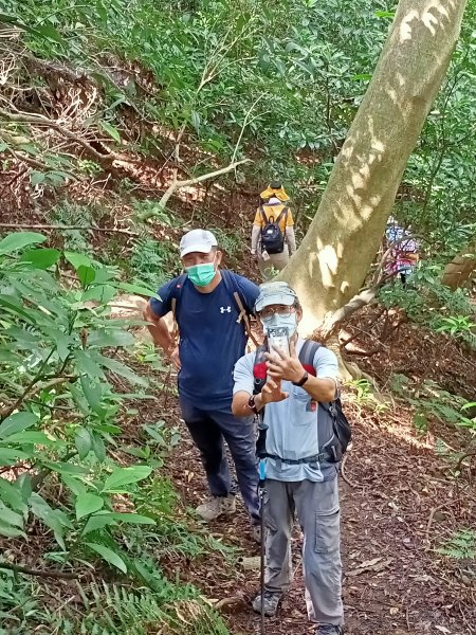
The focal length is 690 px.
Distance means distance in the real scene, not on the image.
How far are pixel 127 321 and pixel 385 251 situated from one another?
6581 mm

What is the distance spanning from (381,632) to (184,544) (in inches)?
49.6

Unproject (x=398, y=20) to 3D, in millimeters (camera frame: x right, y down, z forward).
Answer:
(1597, -2957, 6902)

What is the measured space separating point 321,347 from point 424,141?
257 inches

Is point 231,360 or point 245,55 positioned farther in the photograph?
point 245,55

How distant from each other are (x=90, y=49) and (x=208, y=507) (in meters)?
4.18

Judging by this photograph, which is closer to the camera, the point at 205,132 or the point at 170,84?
the point at 170,84

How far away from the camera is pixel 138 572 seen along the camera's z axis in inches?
139

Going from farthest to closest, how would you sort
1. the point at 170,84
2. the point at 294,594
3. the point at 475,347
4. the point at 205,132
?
the point at 205,132, the point at 475,347, the point at 294,594, the point at 170,84

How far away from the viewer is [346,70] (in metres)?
10.1

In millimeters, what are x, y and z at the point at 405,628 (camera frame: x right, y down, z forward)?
(999, 1849, 4125)

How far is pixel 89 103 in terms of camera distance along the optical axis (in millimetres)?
8516

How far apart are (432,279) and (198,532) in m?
4.79

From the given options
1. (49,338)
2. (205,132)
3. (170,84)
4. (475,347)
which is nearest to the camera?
(49,338)

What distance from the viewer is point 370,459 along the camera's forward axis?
623 cm

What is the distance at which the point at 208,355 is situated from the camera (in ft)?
14.2

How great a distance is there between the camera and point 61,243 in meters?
7.68

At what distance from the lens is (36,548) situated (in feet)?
11.4

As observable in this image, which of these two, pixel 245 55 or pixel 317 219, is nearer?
pixel 317 219

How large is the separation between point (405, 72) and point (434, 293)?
286cm

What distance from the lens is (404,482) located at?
5.96 metres

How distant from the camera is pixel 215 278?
432cm

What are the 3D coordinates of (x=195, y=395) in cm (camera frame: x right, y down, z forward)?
(-27, 49, 438)
